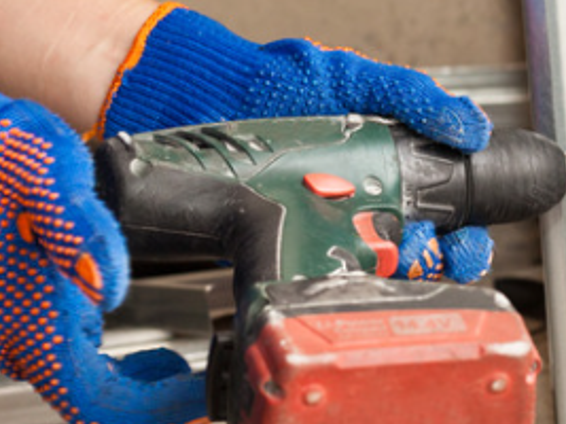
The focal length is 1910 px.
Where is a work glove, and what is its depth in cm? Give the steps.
Pixel: (285, 90)
Endpoints: (136, 43), (492, 242)
Apparent size = sqrt((492 - 136)^2 + (242 - 43)^2) = 408 px
Physical size ≈ 20.3 cm
Depth = focal length * physical size / apparent size = 1910 * 20.3 / 408 = 95.0 cm
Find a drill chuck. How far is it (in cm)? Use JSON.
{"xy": [480, 179], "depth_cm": 92.2}
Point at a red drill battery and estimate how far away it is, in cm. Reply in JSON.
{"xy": [382, 410], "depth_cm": 74.3}
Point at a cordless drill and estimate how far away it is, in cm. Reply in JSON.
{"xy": [338, 319], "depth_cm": 75.4}
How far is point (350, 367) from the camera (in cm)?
73.6
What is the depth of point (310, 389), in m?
0.736
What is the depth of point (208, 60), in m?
0.958
